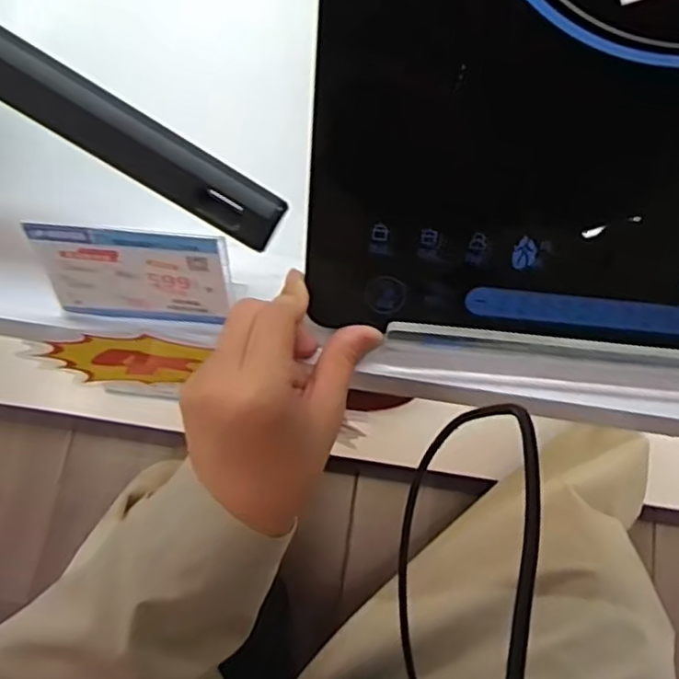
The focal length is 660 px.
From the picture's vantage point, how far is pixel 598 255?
0.634 metres

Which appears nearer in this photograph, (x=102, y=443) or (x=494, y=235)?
(x=494, y=235)

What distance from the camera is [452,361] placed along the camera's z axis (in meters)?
0.369

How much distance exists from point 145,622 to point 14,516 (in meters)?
0.615

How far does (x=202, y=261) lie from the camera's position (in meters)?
0.323

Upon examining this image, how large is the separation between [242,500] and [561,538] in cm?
32.3

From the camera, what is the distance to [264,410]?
0.291 meters

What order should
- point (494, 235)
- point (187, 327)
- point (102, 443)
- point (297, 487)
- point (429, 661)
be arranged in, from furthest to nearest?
point (102, 443), point (494, 235), point (429, 661), point (187, 327), point (297, 487)

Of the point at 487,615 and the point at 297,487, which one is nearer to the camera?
the point at 297,487

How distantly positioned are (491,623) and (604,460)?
231 mm

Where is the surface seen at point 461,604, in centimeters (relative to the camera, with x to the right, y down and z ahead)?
(9.5, 20.6, 50.9)

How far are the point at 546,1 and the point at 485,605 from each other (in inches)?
16.50

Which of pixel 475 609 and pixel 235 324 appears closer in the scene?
pixel 235 324

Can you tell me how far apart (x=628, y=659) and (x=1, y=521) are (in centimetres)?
74.0

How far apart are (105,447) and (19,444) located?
0.377 ft

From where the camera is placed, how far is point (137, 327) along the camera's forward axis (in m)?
0.354

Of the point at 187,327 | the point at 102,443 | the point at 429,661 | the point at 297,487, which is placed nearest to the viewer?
the point at 297,487

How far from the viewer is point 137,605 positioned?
0.320 m

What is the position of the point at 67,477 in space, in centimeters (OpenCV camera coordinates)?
(-35.7, 18.2, 85.9)

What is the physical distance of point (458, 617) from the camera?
1.653 feet

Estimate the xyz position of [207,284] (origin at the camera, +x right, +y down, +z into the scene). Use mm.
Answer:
(-68, -28, 335)

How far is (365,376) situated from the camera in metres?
0.367

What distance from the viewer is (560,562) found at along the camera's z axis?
1.684 ft
